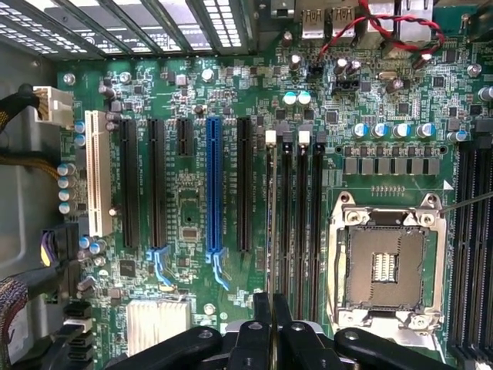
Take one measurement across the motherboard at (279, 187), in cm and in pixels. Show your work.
Actual size ≈ 27.5 cm
Opposite edges: (60, 190), (467, 185)
Size in the image = sqrt((467 - 60)^2 + (190 - 185)^2) = 407 px
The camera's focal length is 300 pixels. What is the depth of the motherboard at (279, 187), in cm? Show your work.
Distance = focal length * actual size / size in the image = 300 * 27.5 / 407 = 20.3 cm
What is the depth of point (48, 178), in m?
0.217
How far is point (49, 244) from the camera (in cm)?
19.4
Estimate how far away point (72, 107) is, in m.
0.215
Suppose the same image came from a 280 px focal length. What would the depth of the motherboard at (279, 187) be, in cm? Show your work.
Distance = focal length * actual size / size in the image = 280 * 27.5 / 407 = 18.9 cm
